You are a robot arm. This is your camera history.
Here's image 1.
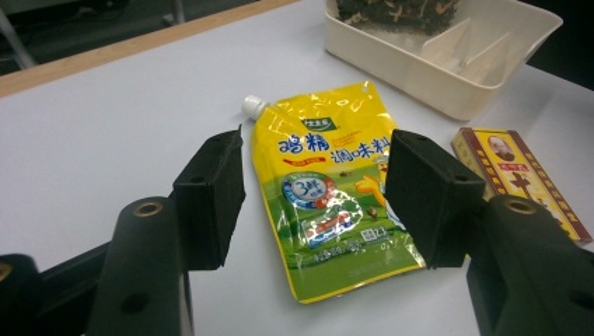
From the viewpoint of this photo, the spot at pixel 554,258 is 58 millimetres away.
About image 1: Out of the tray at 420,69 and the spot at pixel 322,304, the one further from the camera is the tray at 420,69.
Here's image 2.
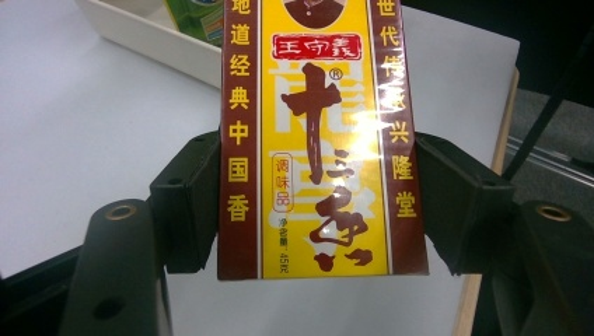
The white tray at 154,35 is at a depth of 233 millimetres.
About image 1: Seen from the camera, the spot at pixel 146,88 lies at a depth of 324 millimetres.
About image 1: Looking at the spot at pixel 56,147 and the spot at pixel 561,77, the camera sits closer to the spot at pixel 56,147.
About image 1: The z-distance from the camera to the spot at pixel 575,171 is 306 millimetres.
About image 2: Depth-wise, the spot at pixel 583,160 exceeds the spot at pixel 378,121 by 971 millimetres.
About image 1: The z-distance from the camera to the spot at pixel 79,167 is 247 millimetres.
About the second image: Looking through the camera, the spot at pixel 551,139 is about 1109 millimetres away.
